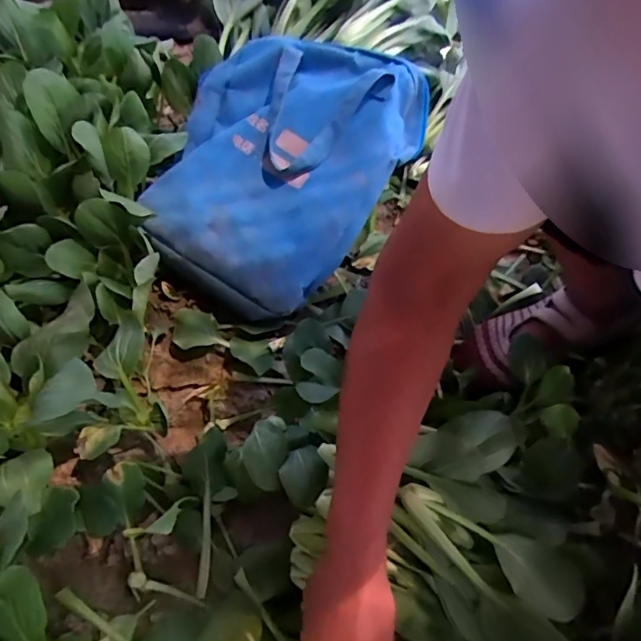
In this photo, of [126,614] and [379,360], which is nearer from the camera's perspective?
[379,360]

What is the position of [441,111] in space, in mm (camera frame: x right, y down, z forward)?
(162, -280, 700)

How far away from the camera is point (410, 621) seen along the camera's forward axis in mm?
388

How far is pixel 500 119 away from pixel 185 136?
46.9 centimetres

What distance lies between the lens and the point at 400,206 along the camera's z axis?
709mm

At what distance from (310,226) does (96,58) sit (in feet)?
1.39

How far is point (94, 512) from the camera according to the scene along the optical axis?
0.42m

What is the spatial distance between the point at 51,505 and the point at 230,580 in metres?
0.17

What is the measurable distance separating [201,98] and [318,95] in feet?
0.50

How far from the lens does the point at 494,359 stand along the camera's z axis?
0.56 meters

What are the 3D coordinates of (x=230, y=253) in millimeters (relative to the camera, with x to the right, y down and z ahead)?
(-98, -74, 574)

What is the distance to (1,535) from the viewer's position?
1.176 ft

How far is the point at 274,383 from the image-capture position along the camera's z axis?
0.57 metres

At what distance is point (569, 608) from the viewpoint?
36.6cm

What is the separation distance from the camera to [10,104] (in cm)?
61.1

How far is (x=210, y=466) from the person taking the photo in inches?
19.52

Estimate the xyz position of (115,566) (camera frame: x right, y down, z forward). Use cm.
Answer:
(-18.7, 22.4, 47.7)

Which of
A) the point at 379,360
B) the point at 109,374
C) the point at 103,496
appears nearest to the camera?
the point at 379,360

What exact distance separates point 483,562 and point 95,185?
509mm

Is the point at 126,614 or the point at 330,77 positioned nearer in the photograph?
the point at 126,614

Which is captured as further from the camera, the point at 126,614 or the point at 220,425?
the point at 220,425

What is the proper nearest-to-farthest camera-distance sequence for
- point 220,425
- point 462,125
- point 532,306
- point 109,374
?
point 462,125 → point 109,374 → point 220,425 → point 532,306

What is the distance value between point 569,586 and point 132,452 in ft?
1.34
